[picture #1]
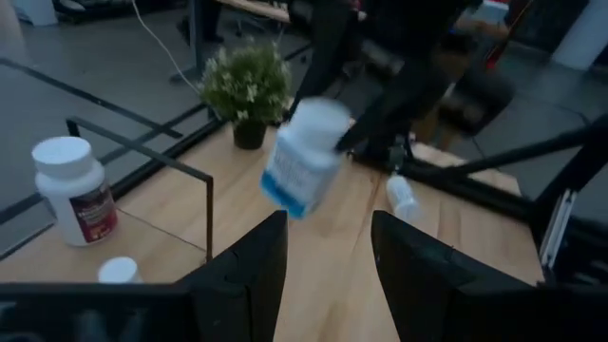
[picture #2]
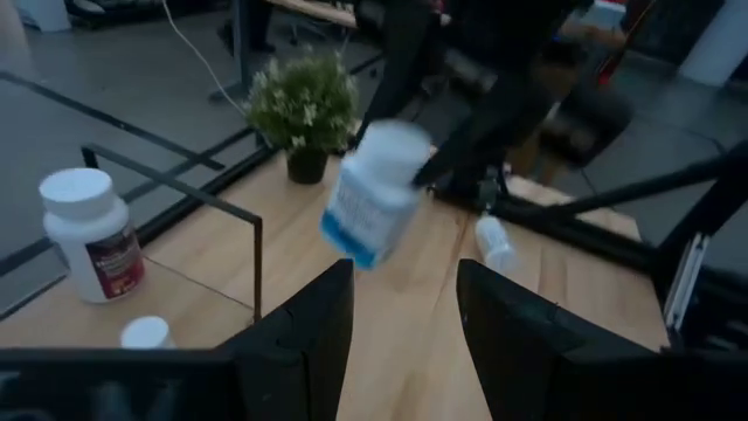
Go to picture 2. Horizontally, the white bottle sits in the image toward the left.
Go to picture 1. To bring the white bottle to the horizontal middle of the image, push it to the right.
